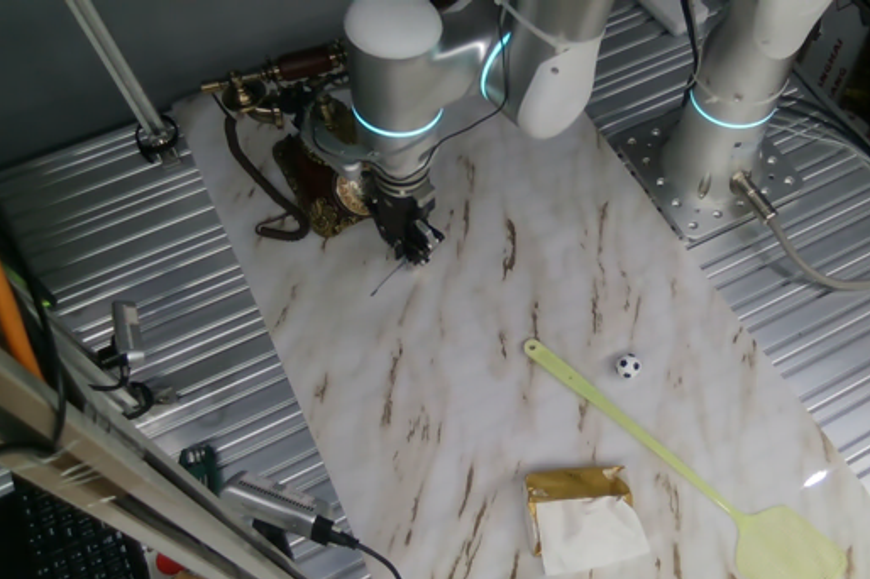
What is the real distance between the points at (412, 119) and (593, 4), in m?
0.23
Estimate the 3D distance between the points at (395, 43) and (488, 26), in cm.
10.8
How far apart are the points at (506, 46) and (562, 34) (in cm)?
7.4
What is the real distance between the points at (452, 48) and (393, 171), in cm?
18.1
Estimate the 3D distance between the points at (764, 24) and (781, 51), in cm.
6.5
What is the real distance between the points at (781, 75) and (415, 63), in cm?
50.2
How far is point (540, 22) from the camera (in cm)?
75.2
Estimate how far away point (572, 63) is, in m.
0.78
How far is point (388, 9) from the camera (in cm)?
73.2
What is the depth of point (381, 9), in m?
0.73
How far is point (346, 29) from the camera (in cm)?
76.7
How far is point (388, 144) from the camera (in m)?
0.88
